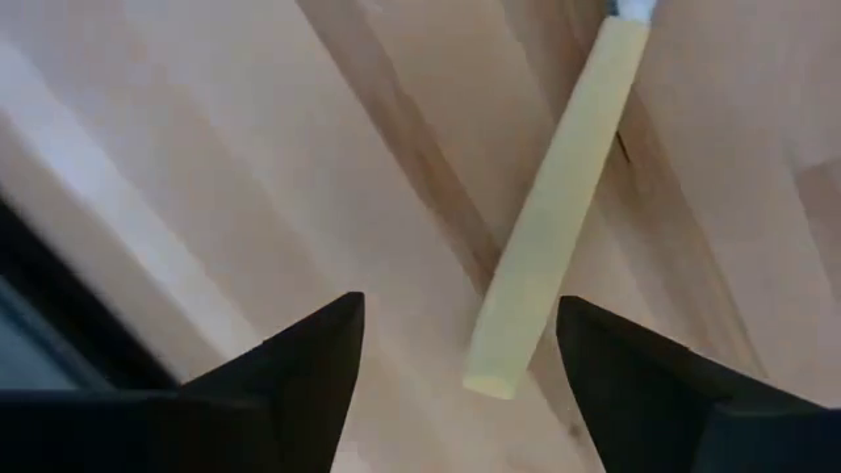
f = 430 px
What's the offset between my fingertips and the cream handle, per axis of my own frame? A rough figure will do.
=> 2 centimeters right, 2 centimeters up, 1 centimeter forward
